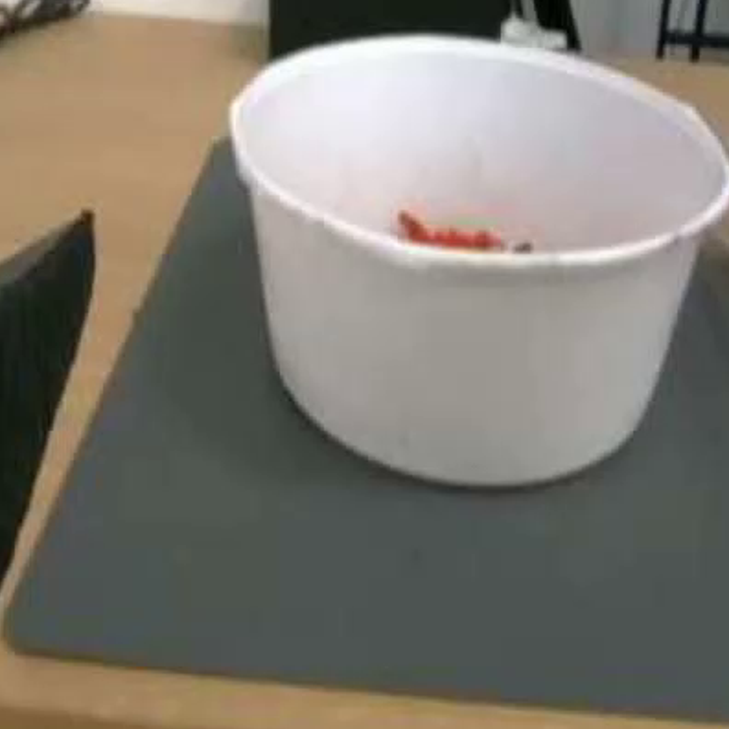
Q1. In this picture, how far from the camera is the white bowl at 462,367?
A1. 14 inches.

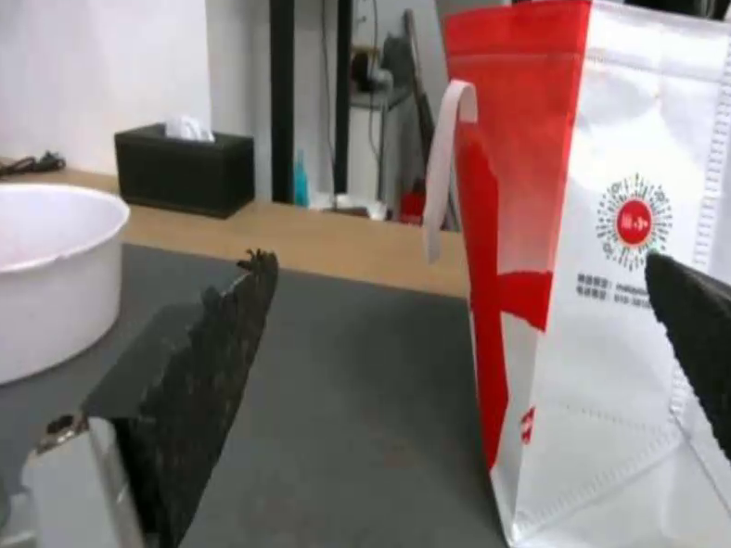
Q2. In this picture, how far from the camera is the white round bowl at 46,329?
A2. 16 inches.

